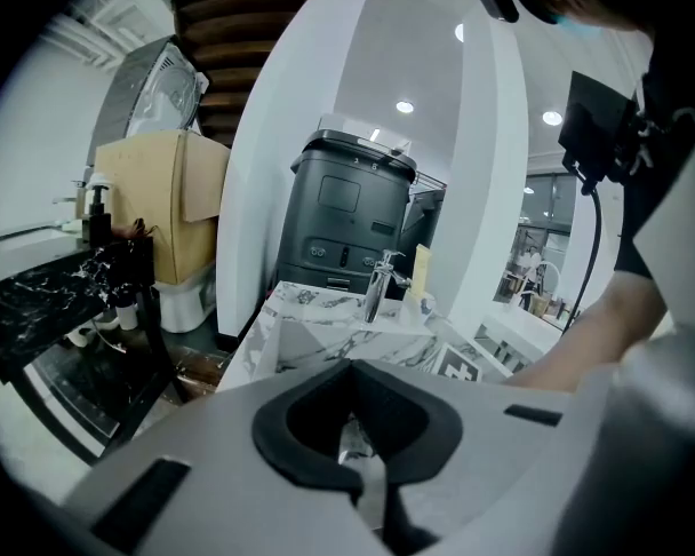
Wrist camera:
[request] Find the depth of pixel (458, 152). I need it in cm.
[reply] Looks like 54.2 centimeters.
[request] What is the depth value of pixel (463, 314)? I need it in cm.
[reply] Roughly 53.6 centimeters.
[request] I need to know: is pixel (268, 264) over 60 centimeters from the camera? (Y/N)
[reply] Y.
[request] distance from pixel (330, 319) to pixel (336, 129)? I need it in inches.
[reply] approx 79.9 inches
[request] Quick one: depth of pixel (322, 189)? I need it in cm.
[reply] Close to 64.1 centimeters.
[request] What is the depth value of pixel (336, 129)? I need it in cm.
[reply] Looks like 151.1 centimeters.
